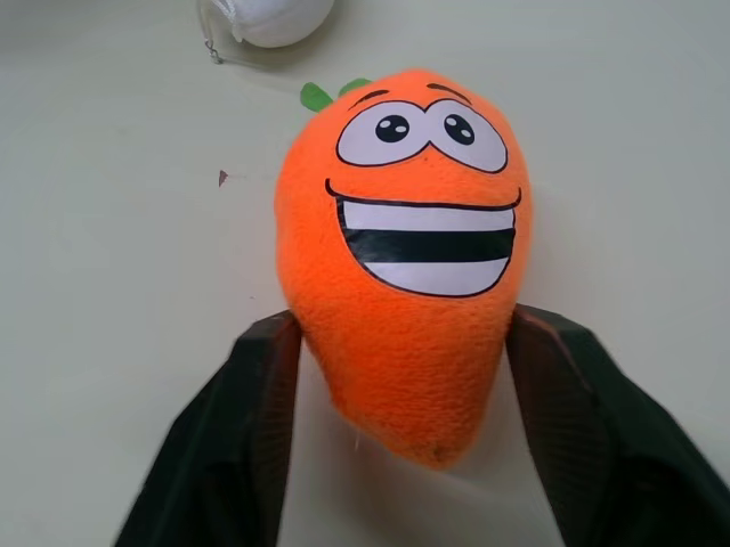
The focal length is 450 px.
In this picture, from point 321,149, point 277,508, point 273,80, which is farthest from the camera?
point 273,80

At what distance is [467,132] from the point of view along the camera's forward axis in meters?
0.103

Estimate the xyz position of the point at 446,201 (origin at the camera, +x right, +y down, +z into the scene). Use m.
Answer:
(0.018, -0.015, 0.092)

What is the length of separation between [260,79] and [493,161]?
0.121 m

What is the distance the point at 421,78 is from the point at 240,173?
0.270ft

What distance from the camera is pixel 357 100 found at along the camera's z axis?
0.111 m

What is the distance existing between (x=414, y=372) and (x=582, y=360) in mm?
29

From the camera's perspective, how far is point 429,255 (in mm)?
88

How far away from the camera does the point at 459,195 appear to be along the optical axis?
0.093 m

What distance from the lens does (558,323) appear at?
84mm

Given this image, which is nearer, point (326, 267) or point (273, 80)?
point (326, 267)

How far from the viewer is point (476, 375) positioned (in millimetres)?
88

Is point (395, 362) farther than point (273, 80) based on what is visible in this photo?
No

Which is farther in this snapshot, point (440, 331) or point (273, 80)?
point (273, 80)

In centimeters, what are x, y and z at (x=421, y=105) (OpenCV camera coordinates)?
(1.5, -3.9, 10.5)

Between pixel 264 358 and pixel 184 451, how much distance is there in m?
0.018

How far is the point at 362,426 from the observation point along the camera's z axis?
3.65 inches

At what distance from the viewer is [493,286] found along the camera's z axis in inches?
3.58

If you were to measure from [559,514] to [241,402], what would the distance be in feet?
0.184

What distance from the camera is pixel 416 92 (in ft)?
0.354

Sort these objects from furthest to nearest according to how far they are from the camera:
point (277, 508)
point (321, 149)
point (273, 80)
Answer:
point (273, 80) > point (321, 149) > point (277, 508)

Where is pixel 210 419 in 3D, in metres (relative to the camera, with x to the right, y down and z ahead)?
(-0.022, 0.022, 0.067)
